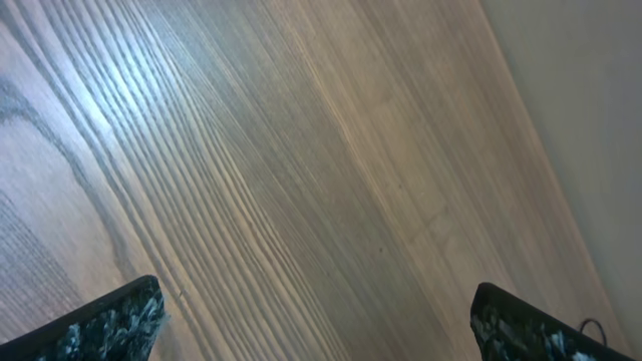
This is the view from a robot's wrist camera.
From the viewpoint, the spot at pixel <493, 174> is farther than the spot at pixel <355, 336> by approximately 15 centimetres.
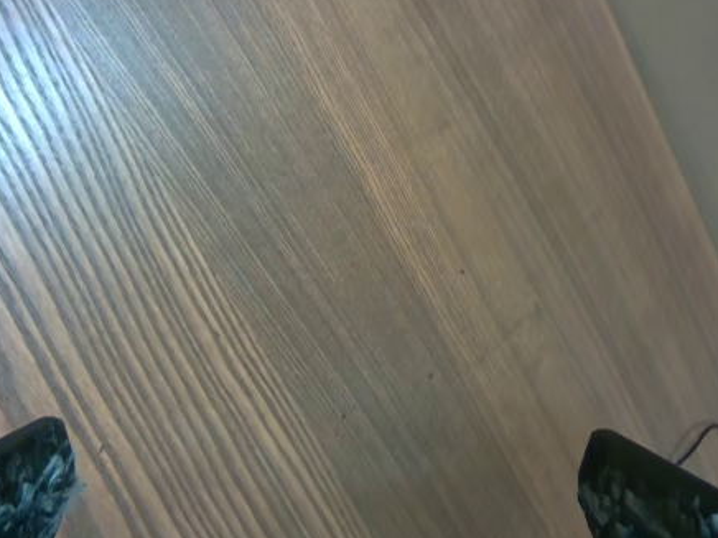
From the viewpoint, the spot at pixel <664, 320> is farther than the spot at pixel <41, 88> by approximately 26 centimetres.
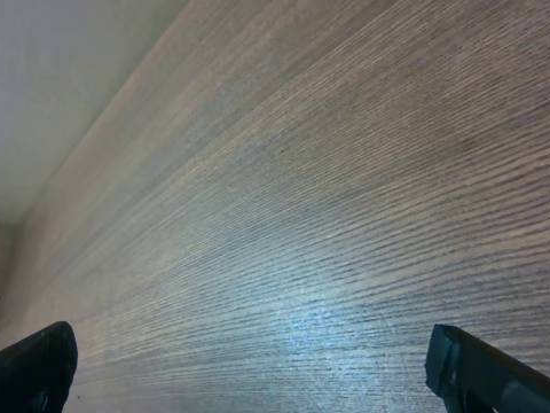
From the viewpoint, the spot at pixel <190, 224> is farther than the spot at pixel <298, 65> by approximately 5 centimetres.
